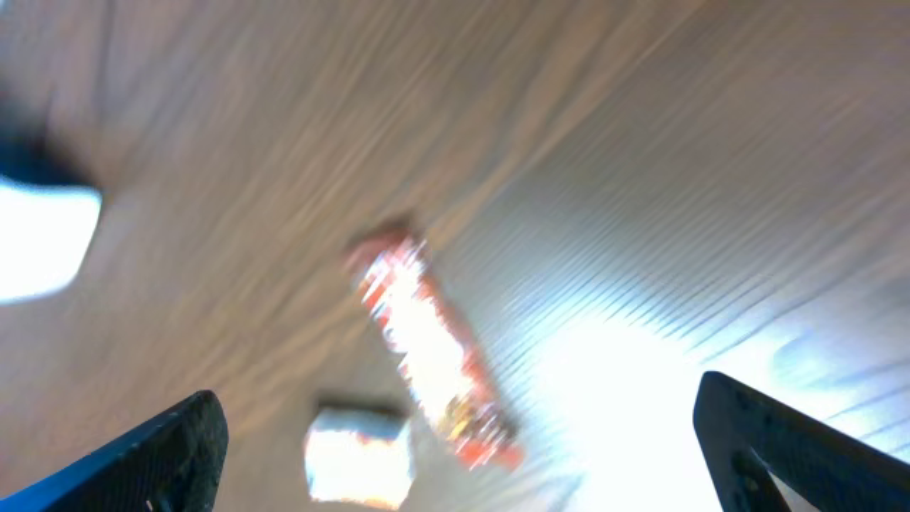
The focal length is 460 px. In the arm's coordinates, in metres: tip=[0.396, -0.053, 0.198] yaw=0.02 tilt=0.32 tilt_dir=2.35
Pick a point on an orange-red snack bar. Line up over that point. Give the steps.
Orange-red snack bar: at (428, 333)
Going straight down, the gripper lands at: (526, 247)
Gap right in the picture ≈ -0.065 m
Gap up in the picture ≈ -0.064 m
Picture right, in the arm's axes = (cos(yaw), sin(yaw)) = (cos(0.02), sin(0.02)) = (1.000, 0.020)
Picture up, in the arm's axes = (-sin(yaw), cos(yaw)) = (-0.020, 1.000)
Move = gap right × picture right + gap up × picture up = -0.065 × (1.000, 0.020) + (-0.064) × (-0.020, 1.000) = (-0.064, -0.065) m
New position = tip + move = (0.396, -0.053) + (-0.064, -0.065) = (0.332, -0.118) m
Distance to move = √((-0.064)² + (-0.065)²) = 0.091 m
Lined up to begin with (within 0.02 m)? 0.091 ≥ 0.02, so no
